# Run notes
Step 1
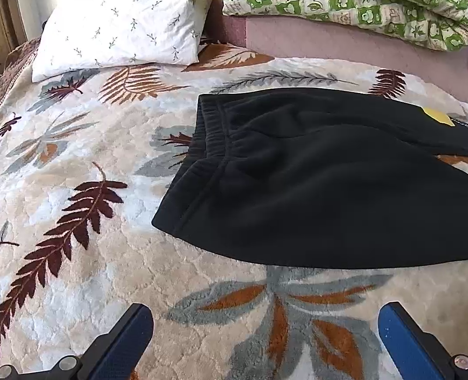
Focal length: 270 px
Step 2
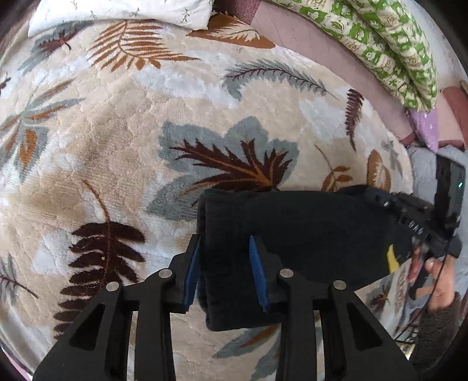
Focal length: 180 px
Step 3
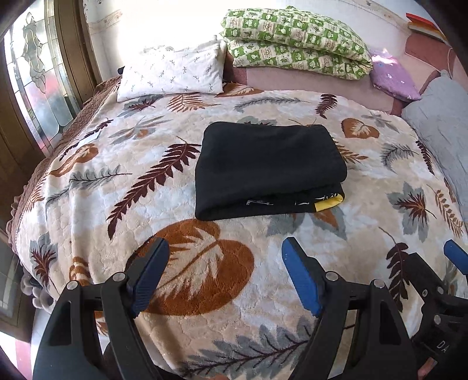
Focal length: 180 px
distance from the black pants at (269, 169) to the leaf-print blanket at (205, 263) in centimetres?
12.4 cm
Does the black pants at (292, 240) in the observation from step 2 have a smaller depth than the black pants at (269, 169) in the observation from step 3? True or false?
True
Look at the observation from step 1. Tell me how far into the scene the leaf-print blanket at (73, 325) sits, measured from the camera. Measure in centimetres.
15.8 cm
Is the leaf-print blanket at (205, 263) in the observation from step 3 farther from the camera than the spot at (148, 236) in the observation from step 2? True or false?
True
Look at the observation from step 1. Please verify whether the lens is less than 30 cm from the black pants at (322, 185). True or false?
True
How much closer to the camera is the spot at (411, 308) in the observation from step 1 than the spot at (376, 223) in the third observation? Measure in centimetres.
2.6 cm
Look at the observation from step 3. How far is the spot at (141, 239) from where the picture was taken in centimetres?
19.2 cm
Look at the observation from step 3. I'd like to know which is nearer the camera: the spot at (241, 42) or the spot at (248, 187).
The spot at (248, 187)
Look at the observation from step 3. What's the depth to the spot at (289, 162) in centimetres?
20.1 cm
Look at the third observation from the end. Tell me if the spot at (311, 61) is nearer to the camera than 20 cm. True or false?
False
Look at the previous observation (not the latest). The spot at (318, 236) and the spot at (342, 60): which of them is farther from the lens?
The spot at (342, 60)
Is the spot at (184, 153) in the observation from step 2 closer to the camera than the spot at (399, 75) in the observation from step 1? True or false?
True
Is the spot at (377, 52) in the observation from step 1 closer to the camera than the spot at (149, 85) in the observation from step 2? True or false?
False
